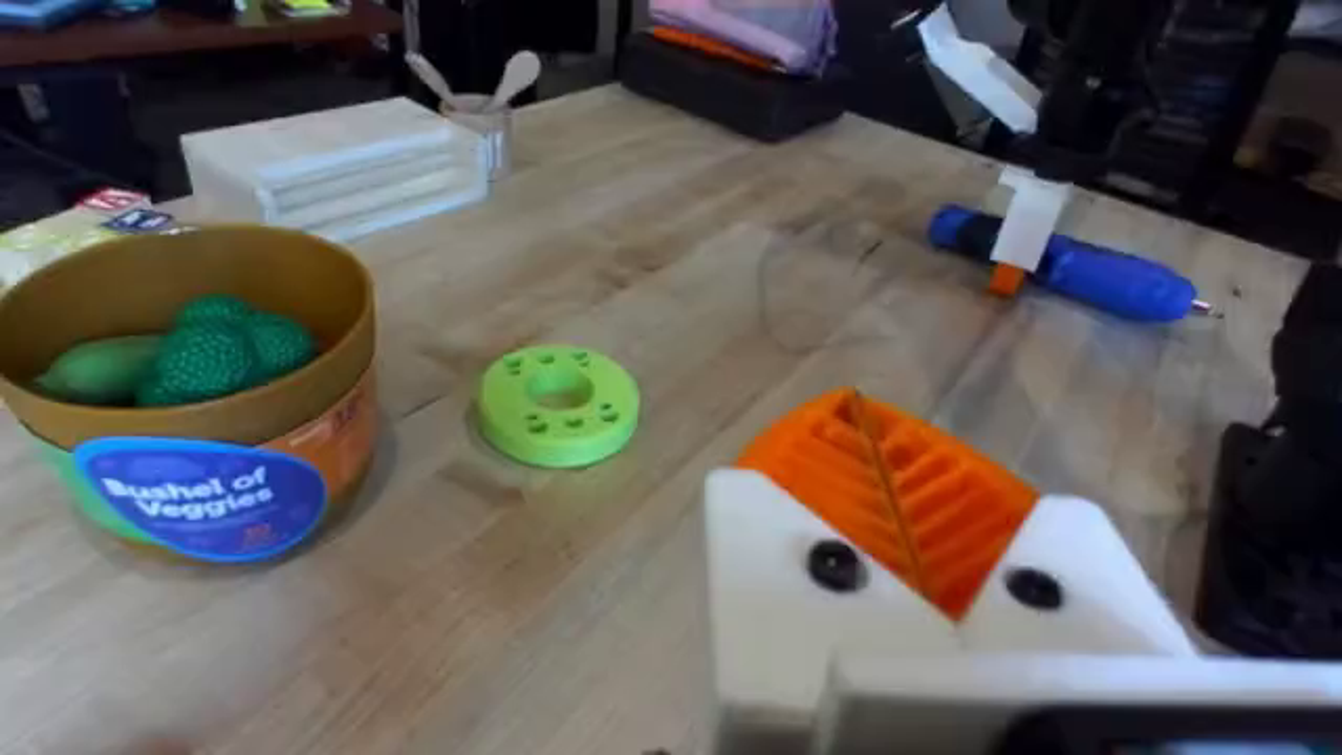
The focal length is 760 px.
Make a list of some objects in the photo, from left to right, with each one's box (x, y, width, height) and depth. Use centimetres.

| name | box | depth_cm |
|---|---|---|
| brown bowl | [0, 224, 375, 225] | 35.0 |
| green toy vegetable | [36, 336, 125, 69] | 30.6 |
| green toy vegetable | [136, 296, 181, 111] | 28.2 |
| white plastic box | [182, 99, 307, 142] | 55.9 |
| clear cup | [440, 94, 72, 88] | 65.1 |
| green plastic ring | [478, 346, 162, 122] | 42.9 |
| wooden spoon | [486, 50, 55, 61] | 63.7 |
| black case | [621, 34, 224, 109] | 82.6 |
| blue screwdriver | [929, 203, 283, 120] | 59.2 |
| black case | [1195, 264, 147, 397] | 37.4 |

